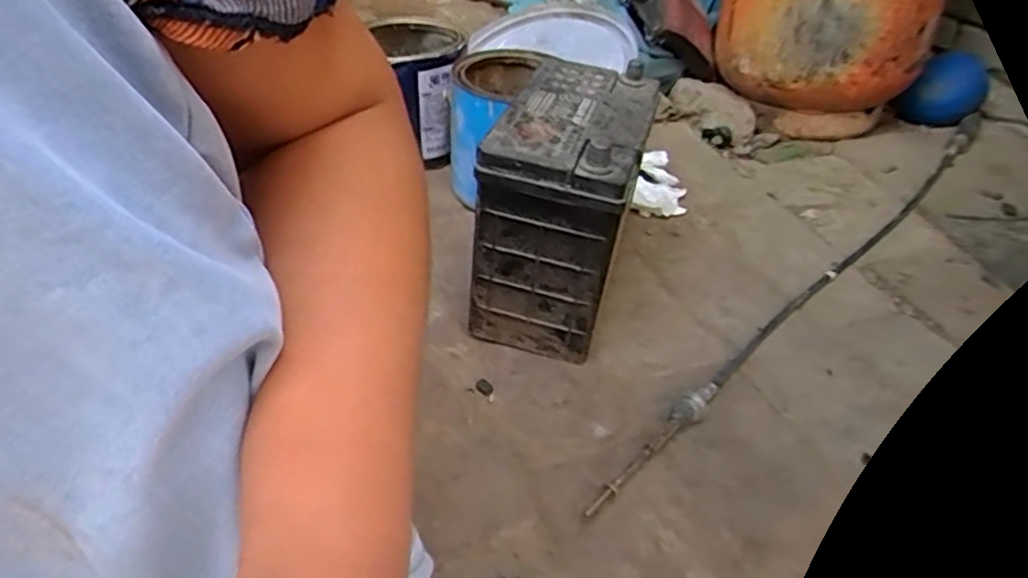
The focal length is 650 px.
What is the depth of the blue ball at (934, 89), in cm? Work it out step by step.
Edges: (894, 100), (985, 99)
Physical size ≈ 13.5 cm
Size in pixels = √((985 - 894)² + (100 - 99)²) = 91 px
Depth = focal length × physical size / size in pixels = 650 × 13.5 / 91 = 96.4 cm
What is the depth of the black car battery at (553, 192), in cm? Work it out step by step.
Edges: (586, 65), (506, 345)
Physical size ≈ 29.1 cm
Size in pixels = √((586 - 506)² + (345 - 65)²) = 291 px
Depth = focal length × physical size / size in pixels = 650 × 29.1 / 291 = 65.0 cm
